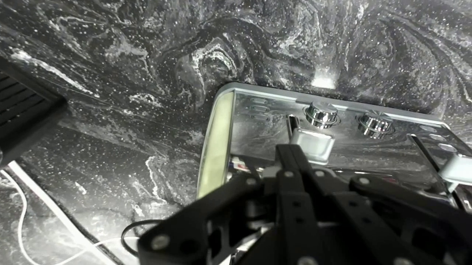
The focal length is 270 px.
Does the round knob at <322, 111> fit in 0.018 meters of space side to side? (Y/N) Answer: N
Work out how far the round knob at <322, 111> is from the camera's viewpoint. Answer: Maybe 26.3 centimeters.
